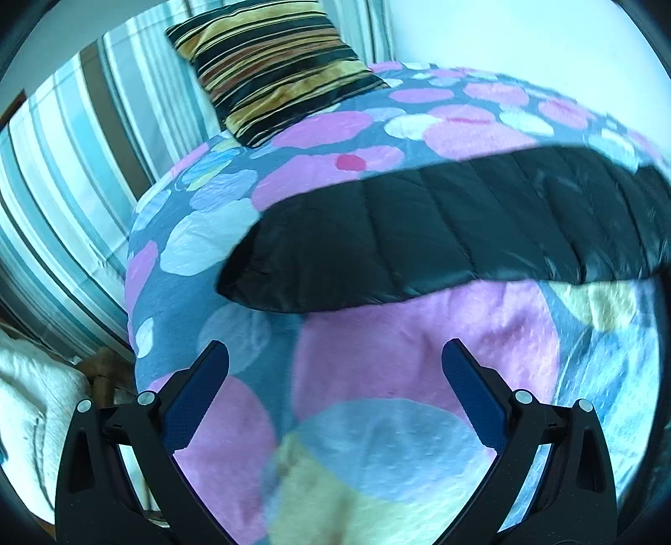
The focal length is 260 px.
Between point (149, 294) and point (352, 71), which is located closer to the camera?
point (149, 294)

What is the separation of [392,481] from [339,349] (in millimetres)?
74

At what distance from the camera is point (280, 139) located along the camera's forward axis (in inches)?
15.09

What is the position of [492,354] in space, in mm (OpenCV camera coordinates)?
(81, 43, 113)

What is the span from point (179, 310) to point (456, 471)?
0.202 metres

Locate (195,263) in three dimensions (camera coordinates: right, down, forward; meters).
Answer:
(-0.121, -0.006, 0.199)

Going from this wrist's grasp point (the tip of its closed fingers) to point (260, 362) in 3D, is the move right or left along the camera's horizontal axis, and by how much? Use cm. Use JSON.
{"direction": "left", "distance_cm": 4.2}

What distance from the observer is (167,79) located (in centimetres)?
34.5

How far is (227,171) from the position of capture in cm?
32.5

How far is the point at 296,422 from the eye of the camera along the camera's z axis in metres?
0.107

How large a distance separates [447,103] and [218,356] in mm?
505

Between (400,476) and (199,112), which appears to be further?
(199,112)

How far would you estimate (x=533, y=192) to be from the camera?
0.152 meters

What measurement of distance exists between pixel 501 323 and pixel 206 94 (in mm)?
595

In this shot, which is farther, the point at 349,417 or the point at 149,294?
the point at 149,294

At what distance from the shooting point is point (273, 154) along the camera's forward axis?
1.101 ft

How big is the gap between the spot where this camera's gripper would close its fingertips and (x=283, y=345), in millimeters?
32

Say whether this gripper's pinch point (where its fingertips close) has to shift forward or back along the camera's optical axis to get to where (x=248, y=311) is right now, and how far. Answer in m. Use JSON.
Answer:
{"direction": "forward", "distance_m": 0.030}

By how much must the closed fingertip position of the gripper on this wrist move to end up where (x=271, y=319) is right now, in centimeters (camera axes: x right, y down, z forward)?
(-3.9, -0.5, 2.3)

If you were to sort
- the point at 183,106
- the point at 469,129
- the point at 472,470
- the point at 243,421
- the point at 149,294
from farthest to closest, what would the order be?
the point at 183,106 > the point at 469,129 > the point at 149,294 > the point at 243,421 > the point at 472,470

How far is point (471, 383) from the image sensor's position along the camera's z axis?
0.077 metres

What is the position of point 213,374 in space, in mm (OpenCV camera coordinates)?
(-51, 43, 94)

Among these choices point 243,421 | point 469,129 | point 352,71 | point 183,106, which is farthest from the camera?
point 352,71

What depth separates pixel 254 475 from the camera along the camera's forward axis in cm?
9.0

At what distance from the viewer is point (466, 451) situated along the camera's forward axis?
0.278 ft

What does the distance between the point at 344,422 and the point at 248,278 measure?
10.3 cm

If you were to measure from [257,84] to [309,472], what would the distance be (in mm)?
563
